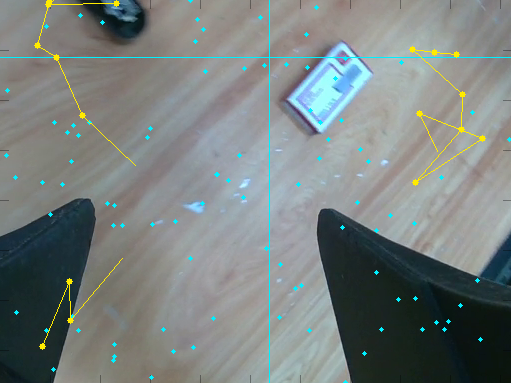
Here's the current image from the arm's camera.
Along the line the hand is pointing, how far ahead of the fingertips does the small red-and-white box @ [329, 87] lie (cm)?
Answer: 16.1 cm
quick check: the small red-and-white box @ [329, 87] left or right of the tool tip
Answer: Right
